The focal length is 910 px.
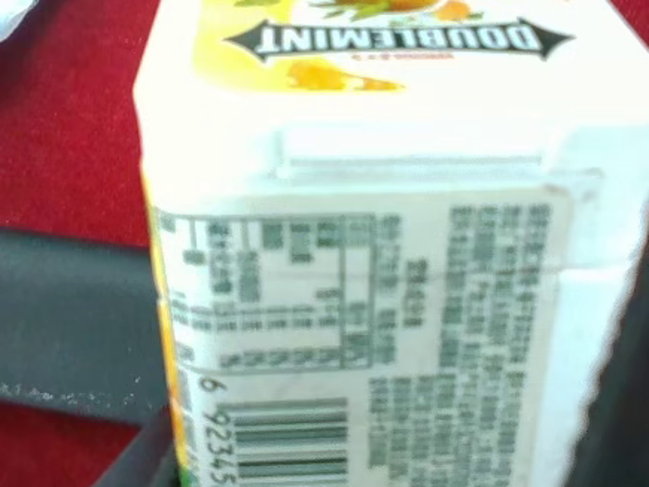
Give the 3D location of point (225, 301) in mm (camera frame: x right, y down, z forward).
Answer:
(-8, 5, 72)

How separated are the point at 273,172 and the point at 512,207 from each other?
0.02 metres

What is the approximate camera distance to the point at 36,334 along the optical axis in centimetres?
35.4

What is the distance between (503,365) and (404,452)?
0.01 m

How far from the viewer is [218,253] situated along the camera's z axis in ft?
0.23

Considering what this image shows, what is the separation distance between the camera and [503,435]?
0.268ft

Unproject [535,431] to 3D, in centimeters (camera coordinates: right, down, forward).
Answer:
(1.9, 1.7, 8.2)

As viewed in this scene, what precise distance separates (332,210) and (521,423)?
0.094 feet

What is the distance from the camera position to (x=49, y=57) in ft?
1.36

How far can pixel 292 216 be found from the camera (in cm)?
6.8

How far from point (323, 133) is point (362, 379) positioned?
2.3 cm

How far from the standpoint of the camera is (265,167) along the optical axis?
0.215 ft

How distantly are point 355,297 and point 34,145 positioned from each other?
14.32 inches

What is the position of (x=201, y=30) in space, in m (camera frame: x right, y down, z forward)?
(-0.010, -0.018, 0.077)

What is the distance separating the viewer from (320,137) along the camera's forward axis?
0.213 ft

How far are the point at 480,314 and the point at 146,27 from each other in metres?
0.36

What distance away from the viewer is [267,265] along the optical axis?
0.230 ft

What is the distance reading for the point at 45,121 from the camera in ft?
1.34
